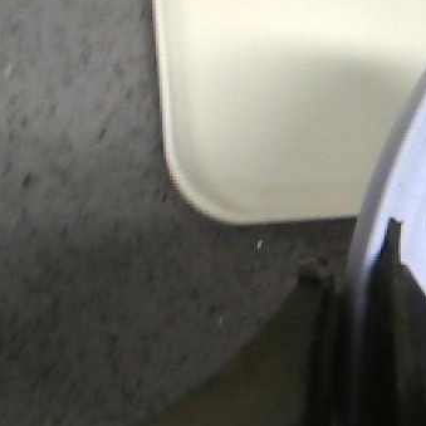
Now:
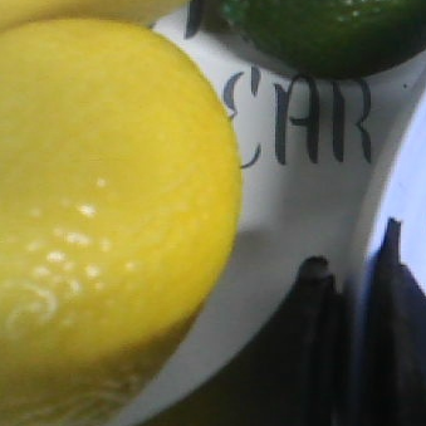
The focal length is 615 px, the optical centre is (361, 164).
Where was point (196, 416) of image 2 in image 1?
on the gripper
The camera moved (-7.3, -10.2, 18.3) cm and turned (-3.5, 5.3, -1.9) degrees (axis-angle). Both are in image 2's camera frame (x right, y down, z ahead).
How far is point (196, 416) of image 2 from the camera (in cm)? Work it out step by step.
Same point in image 1: it moves with the camera, so can't triangulate
Depth: about 6.7 cm
